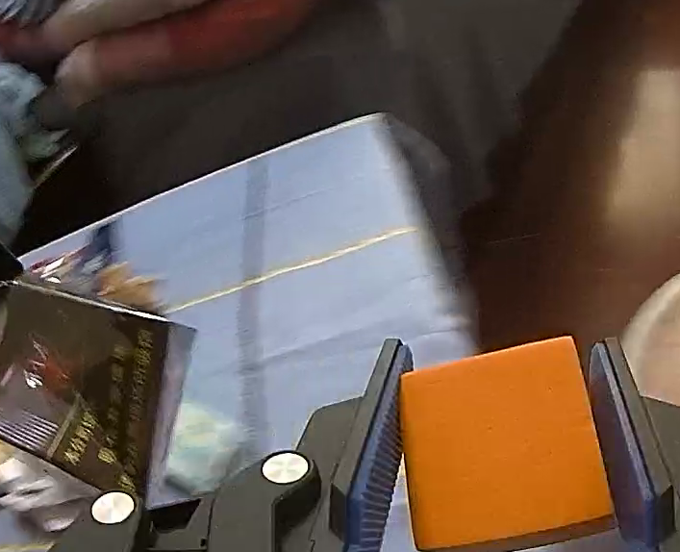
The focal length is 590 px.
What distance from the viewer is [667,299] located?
13.31 inches

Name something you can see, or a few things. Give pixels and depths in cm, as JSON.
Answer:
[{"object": "small orange rectangular box", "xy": [503, 444], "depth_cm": 9.7}]

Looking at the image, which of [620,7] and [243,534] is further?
[620,7]

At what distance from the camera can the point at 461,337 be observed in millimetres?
295

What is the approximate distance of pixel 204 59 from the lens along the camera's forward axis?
2.216 feet

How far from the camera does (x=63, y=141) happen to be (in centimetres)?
96.3

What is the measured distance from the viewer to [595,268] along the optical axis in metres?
0.92

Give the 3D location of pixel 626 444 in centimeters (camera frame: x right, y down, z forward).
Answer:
(4.3, 2.8, 8.1)

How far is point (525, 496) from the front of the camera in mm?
92

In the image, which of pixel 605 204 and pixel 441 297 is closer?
pixel 441 297

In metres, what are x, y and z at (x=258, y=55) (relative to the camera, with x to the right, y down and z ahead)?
(-0.104, -0.250, 0.652)

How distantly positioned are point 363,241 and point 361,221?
0.83 inches

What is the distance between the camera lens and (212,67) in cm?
68.6

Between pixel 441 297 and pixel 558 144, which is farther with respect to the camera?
pixel 558 144

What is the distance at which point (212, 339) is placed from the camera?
35.6 cm

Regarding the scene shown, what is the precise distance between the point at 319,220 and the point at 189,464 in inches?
7.45

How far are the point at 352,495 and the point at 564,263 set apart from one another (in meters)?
0.95

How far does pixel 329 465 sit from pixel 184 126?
0.77 metres
